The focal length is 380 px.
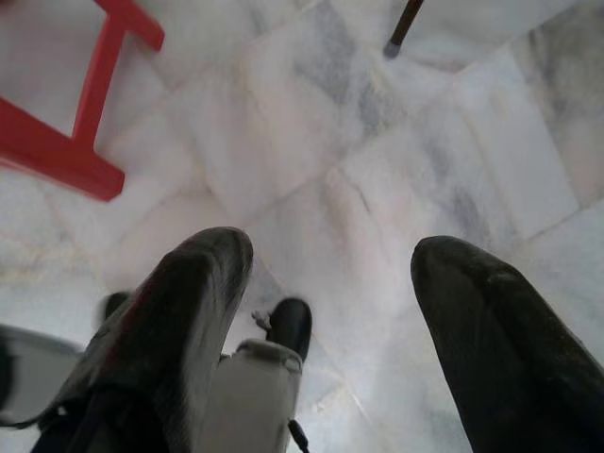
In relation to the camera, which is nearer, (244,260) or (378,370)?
(244,260)

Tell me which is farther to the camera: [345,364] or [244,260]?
[345,364]

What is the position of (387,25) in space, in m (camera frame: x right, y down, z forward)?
(0.155, -0.352, 0.670)

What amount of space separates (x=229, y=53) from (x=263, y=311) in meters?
0.46

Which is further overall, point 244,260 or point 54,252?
point 54,252

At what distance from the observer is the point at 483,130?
65.2cm

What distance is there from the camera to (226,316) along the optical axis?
0.09 meters

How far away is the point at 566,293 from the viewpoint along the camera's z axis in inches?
24.71

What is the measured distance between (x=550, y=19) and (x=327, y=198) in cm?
50.8

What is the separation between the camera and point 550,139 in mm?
648

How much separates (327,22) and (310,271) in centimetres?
44.4

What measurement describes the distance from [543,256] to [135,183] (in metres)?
0.71

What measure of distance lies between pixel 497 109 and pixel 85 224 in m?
0.75

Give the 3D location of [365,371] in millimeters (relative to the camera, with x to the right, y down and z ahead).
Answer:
(108, 243, 627)

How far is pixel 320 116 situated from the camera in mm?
664

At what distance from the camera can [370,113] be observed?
660 millimetres

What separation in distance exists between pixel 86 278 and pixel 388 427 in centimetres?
56.8

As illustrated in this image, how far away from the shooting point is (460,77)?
660mm

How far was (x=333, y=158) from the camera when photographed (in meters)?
0.66

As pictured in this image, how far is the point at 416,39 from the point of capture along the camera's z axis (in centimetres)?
66.7

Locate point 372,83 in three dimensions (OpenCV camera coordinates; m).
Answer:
(0.127, -0.247, 0.664)
